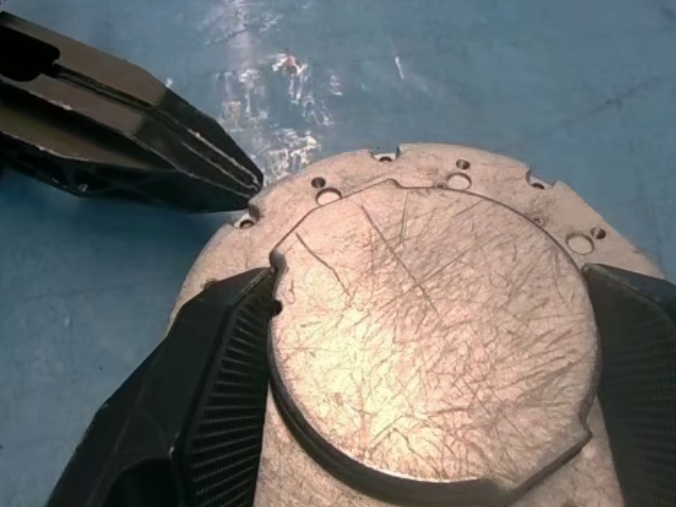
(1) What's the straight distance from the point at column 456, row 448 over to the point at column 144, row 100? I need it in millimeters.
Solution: 104
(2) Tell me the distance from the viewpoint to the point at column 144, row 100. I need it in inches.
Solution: 5.3
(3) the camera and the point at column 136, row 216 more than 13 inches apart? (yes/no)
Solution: No.
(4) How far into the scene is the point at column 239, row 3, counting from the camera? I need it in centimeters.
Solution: 20.5
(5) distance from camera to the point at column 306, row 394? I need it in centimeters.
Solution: 8.9
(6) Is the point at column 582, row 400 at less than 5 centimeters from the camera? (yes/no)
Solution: No.
